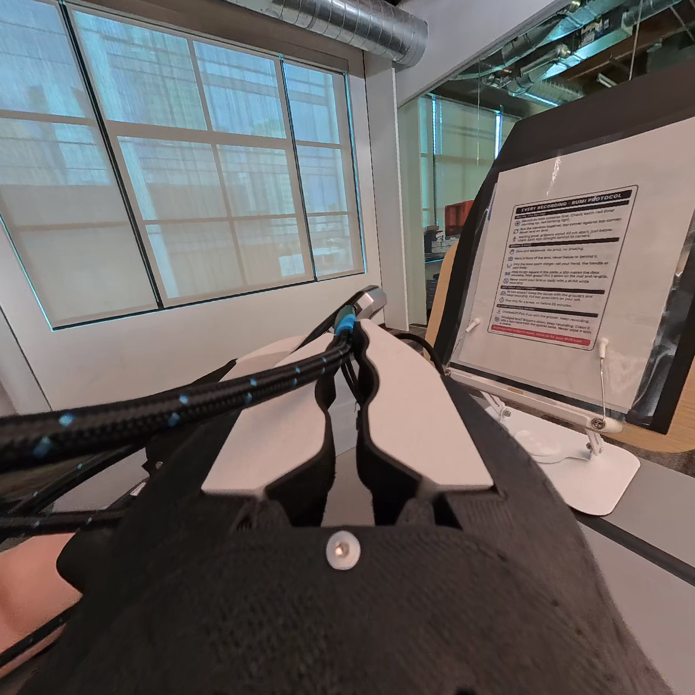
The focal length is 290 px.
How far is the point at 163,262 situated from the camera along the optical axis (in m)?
2.498

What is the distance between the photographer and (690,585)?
0.927ft

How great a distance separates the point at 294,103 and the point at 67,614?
371.0cm

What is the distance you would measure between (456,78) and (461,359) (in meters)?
4.061

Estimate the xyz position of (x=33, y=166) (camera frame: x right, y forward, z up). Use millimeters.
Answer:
(-2130, 1978, 1229)

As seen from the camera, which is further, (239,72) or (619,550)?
(239,72)

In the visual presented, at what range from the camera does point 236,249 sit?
2.814 meters

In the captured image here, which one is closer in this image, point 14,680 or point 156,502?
point 156,502

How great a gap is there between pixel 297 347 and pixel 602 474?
47.4 cm

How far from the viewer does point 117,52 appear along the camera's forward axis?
6.873 ft

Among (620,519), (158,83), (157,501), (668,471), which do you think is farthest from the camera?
(158,83)

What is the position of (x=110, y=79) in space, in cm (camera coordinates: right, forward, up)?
(-170.8, 210.5, 193.8)

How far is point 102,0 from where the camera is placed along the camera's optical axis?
6.424 ft

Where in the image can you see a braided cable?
(225, 395)

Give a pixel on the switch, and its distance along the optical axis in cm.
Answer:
(370,300), 19.2 cm

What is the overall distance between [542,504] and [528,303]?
396mm

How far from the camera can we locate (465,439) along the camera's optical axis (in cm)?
7.5

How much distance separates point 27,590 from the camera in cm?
26.6

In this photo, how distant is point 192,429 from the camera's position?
211 mm
